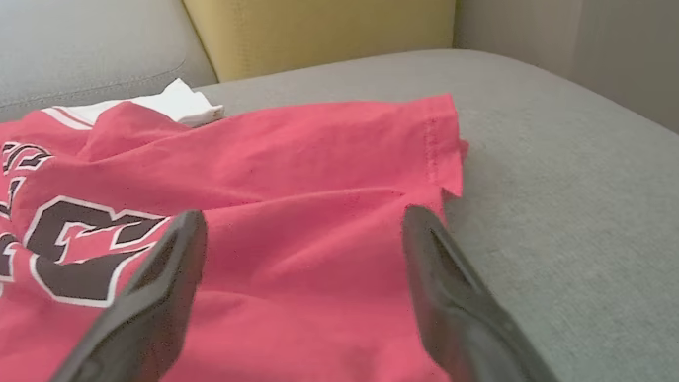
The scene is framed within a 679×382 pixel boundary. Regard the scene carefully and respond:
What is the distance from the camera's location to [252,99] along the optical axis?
1.316ft

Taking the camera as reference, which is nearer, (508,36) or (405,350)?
(405,350)

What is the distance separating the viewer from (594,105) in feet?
1.245

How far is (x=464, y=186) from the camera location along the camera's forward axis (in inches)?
11.06

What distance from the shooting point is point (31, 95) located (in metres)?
0.552

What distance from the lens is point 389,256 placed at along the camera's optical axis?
0.204 m

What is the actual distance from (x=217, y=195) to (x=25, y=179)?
99 millimetres

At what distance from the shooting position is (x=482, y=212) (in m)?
0.261

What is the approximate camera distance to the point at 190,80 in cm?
62.4

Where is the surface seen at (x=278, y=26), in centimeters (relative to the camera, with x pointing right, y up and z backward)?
(-7.1, 19.0, -55.4)

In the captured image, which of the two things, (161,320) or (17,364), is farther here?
(17,364)

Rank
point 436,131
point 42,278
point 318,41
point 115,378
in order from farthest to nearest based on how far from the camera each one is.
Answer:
point 318,41 → point 436,131 → point 42,278 → point 115,378

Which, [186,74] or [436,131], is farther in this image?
[186,74]

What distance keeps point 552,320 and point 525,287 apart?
0.72 inches

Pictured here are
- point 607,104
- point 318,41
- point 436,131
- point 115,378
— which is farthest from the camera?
point 318,41

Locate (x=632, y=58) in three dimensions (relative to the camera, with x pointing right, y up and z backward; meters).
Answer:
(0.311, 0.142, -0.540)

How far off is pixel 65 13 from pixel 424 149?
2.560 ft

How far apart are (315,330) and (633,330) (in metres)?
0.126

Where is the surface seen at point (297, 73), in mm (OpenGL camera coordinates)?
(-42, 114, -469)

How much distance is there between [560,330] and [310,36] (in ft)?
1.491

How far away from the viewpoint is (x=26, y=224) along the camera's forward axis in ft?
0.753

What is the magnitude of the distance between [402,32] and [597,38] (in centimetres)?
21.1

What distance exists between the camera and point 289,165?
257mm
